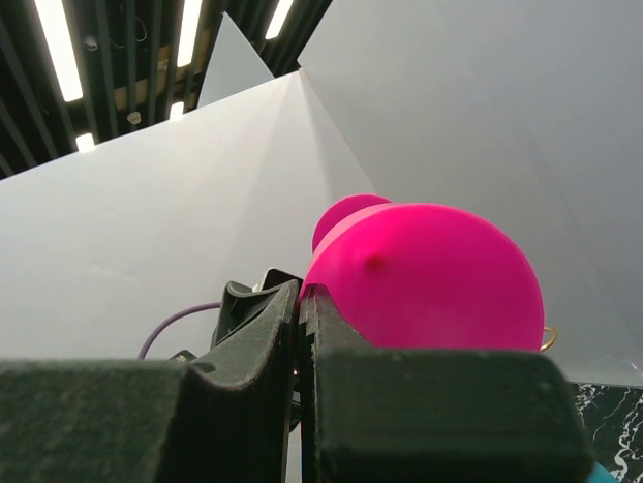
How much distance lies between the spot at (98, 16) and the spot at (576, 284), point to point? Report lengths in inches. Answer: Straight line: 91.0 inches.
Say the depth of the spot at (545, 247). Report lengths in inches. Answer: Around 30.7 inches.
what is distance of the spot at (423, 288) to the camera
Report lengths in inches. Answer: It's about 6.9 inches away.
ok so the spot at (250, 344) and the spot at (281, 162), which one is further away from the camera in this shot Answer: The spot at (281, 162), I'd say.
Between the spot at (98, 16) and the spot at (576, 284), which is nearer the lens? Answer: The spot at (576, 284) sits closer.
